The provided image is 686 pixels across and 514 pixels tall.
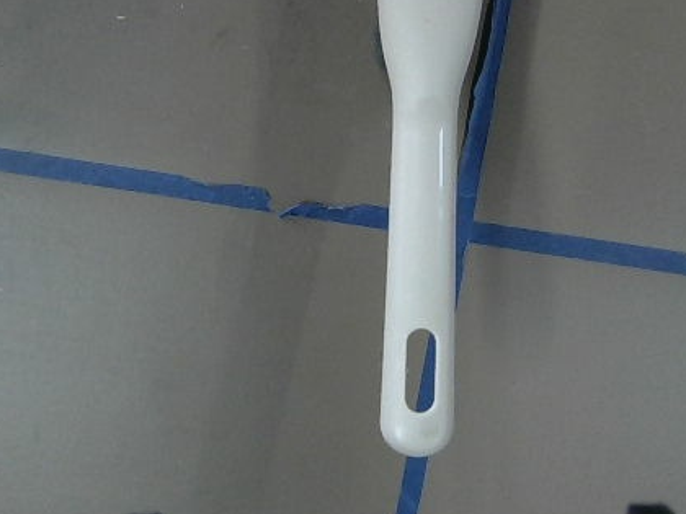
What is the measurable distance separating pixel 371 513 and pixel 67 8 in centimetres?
26.0

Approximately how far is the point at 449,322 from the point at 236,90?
13.8 cm

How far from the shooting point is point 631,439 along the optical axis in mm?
349

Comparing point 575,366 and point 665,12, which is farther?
point 575,366

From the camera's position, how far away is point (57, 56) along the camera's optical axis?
1.037ft

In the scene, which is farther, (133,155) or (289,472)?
(289,472)

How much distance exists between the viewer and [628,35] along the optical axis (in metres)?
0.319

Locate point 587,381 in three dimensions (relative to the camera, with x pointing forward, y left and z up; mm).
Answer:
(344, -110, -56)

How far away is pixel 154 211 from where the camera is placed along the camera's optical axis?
0.328 m

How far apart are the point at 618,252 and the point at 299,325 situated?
0.144 m

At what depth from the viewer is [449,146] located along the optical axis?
0.263m

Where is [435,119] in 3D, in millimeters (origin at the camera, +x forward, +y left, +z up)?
(262, -32, 47)

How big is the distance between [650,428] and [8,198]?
0.304 meters

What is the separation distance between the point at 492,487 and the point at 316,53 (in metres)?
0.211

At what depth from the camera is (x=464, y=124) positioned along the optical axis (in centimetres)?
32.3

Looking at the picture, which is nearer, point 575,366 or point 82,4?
point 82,4

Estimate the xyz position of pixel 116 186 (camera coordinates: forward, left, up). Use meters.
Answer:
(0.326, 0.098, 0.030)

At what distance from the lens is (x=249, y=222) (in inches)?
12.97

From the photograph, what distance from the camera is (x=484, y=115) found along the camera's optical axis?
0.323 metres

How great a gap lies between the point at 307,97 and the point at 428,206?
9.3cm

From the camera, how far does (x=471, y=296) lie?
33.7cm
